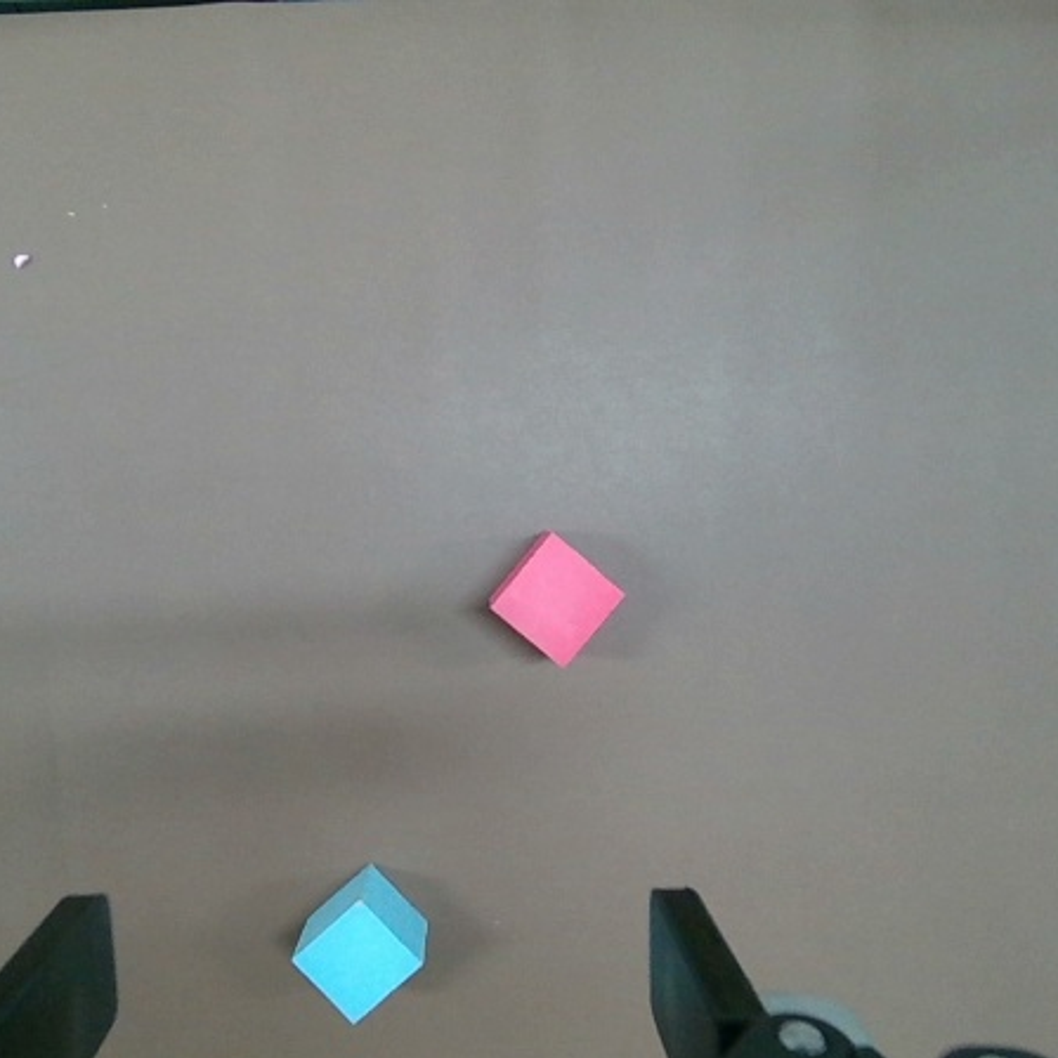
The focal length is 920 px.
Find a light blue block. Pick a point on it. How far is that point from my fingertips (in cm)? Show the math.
Where the fingertips would meet: pixel (384, 903), depth ≈ 16.4 cm
Light blue block: pixel (362, 943), depth ≈ 57.3 cm
Forward = object depth - fingertip depth = 57.3 - 16.4 = 40.9 cm
Right of the fingertips ≈ -4.1 cm
Down from the fingertips ≈ 17.5 cm
Total distance = sqrt(forward^2 + right^2 + down^2) = sqrt(40.9^2 + (-4.1)^2 + 17.5^2) = 44.7 cm
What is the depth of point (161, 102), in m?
0.599
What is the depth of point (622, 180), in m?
0.595
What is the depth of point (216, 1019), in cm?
64.1
